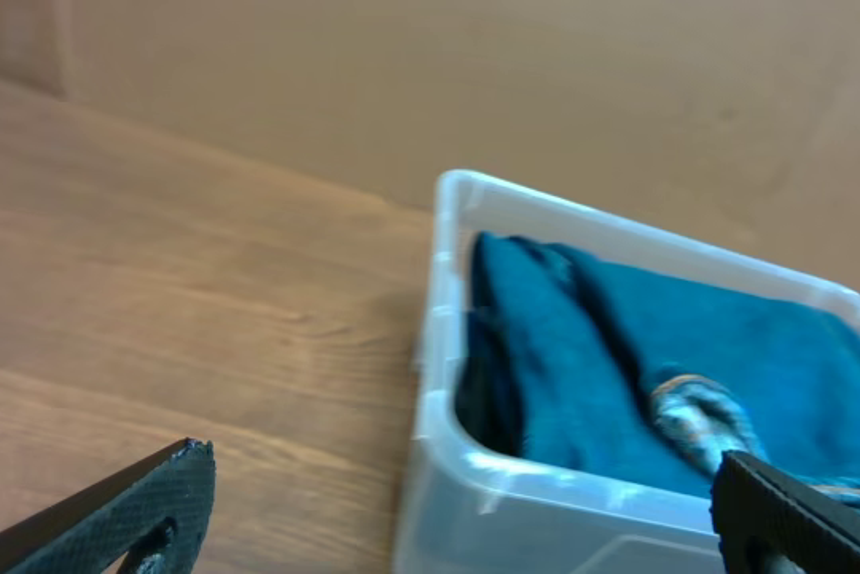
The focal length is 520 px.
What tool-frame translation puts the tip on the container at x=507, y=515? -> Right 0.7 in; down 3.7 in; forward 2.8 in.
